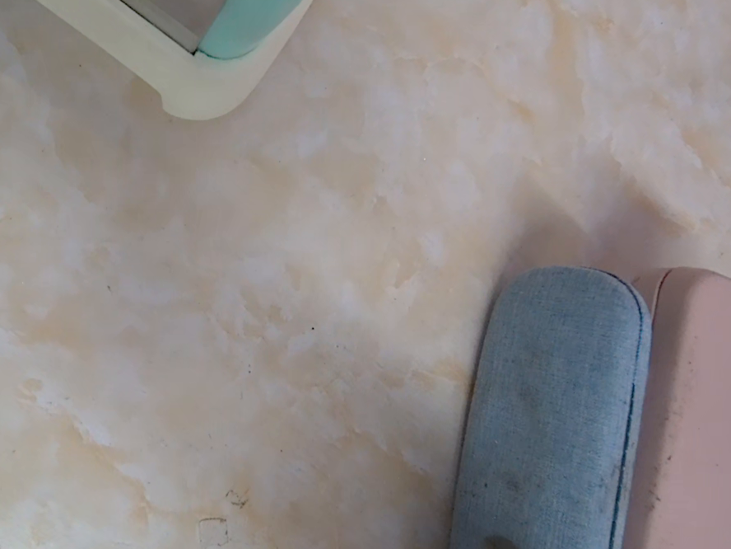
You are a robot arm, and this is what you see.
how far away is point (59, 53) from the camera in this shot
[centimetres] No need to be exact. Tell me briefly. 19cm or so.
In this image, which is closer: point (52, 368) or point (721, 212)? Answer in a sentence. Point (52, 368) is in front.
Would point (616, 50) be more than 20cm from the camera in this shot? yes
What distance separates point (385, 266) from the camera (centimetres)? No need to be exact. Tell me briefly. Roughly 26cm from the viewpoint.
I'd like the distance from the camera to point (184, 397). [centimetres] No need to be exact. Answer in a sentence. That's 21cm.
camera to point (638, 415) distance pls
[centimetres] No need to be exact. Answer in a sentence. I'd estimate 25cm.
How far does point (385, 266) sit from point (638, 415) (centimetres)? No need to be exact. Tell me briefly. Straight line: 11cm.
